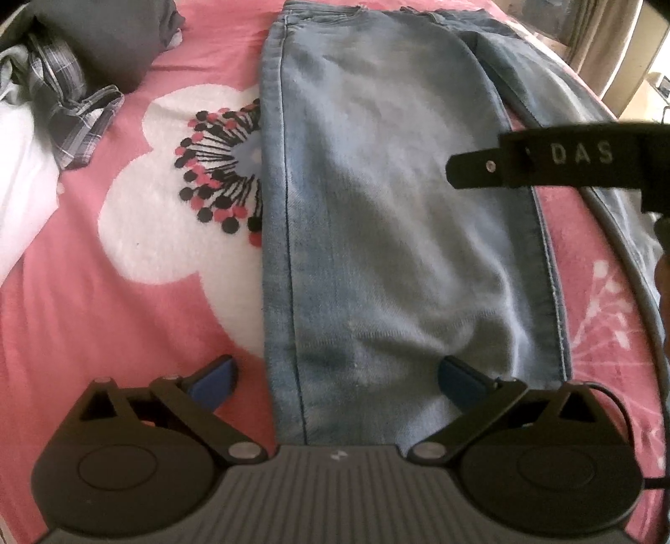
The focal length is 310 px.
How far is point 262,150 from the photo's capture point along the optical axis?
18.6 cm

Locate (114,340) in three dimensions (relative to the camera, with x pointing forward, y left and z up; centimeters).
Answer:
(14.0, 12.2, -2.8)

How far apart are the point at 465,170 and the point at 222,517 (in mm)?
146

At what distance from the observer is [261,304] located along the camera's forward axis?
0.500ft

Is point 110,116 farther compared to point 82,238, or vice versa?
point 110,116

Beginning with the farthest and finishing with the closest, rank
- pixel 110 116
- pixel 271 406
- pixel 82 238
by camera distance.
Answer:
pixel 110 116, pixel 82 238, pixel 271 406

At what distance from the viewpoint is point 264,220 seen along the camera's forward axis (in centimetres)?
16.5

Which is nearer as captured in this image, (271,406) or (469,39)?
(271,406)

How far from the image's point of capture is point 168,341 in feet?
0.466

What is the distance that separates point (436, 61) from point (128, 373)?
1.105ft

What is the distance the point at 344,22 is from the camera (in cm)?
27.2

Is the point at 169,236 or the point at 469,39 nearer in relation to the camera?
the point at 169,236

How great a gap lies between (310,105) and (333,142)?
45mm

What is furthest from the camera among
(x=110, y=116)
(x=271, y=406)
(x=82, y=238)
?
(x=110, y=116)

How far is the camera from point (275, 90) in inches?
8.23

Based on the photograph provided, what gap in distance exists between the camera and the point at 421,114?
20.5 cm

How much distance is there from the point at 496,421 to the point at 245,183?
0.180 m

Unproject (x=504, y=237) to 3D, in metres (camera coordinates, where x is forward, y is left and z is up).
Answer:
(0.167, -0.099, 0.032)

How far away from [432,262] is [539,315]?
0.069 metres

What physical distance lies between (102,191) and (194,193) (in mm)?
88

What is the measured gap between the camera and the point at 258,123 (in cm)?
20.1

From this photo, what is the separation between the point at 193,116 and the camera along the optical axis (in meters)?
0.209

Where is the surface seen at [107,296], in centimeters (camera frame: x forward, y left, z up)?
(15.0, 13.5, -0.3)
